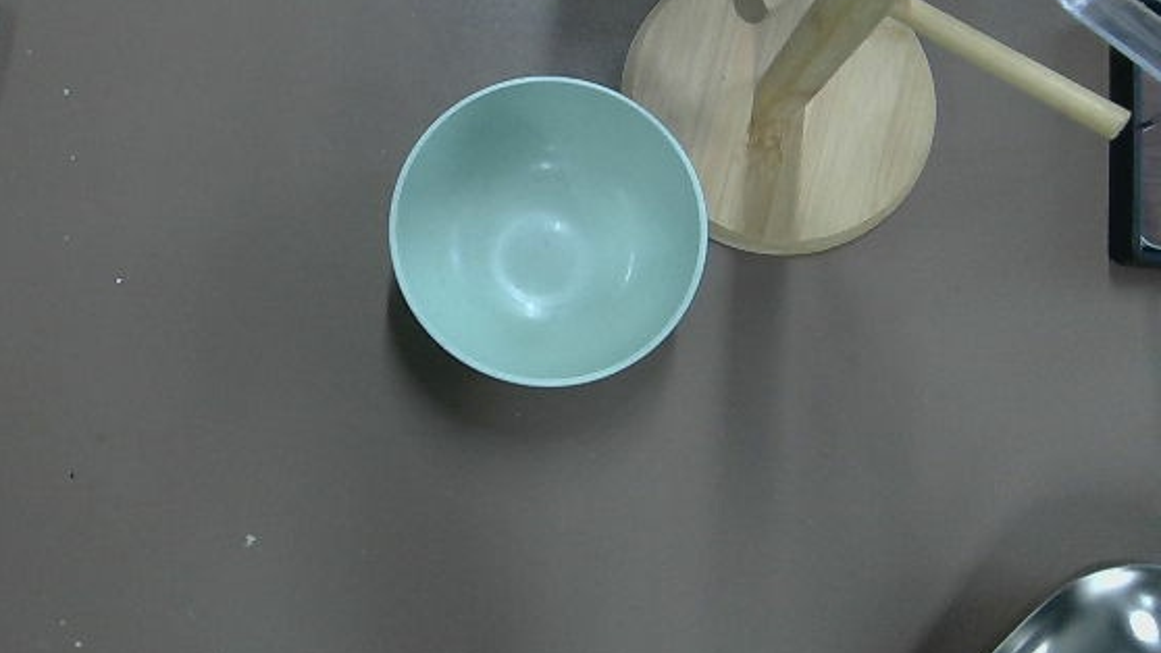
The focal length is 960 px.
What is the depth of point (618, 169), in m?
0.439
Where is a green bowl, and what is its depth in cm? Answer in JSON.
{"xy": [548, 217], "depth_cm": 45.5}
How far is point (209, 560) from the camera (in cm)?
43.9
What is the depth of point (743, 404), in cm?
44.7
